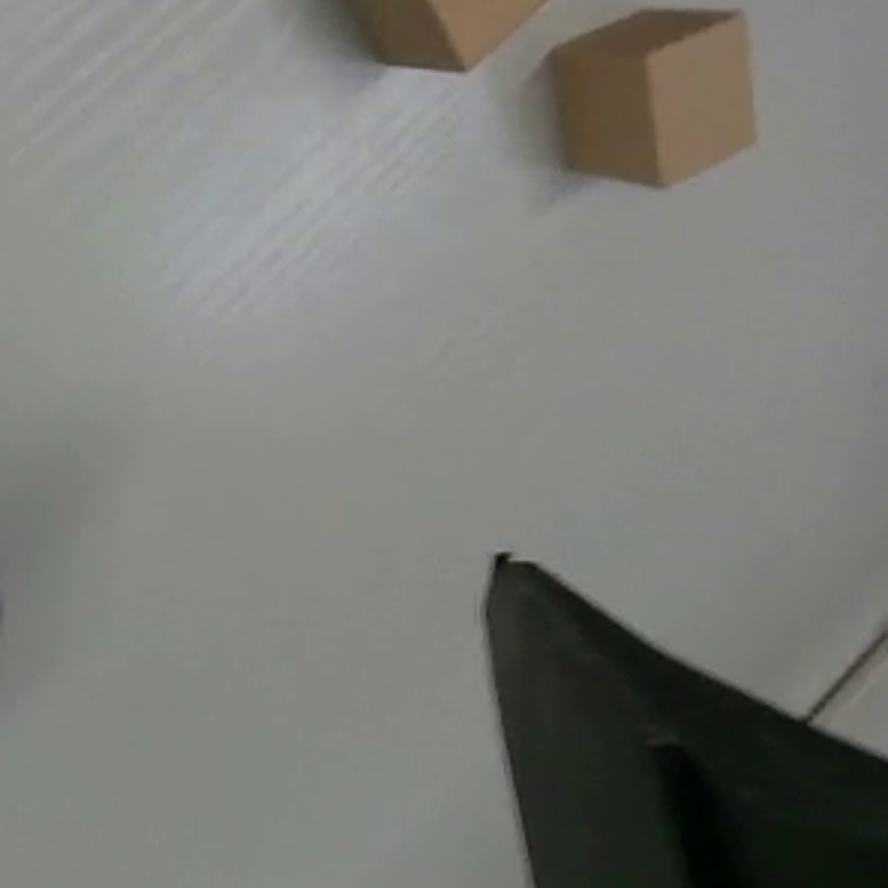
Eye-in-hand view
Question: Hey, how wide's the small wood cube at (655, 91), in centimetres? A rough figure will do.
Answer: 4 cm

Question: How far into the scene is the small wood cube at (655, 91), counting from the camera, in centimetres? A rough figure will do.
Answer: 24 cm

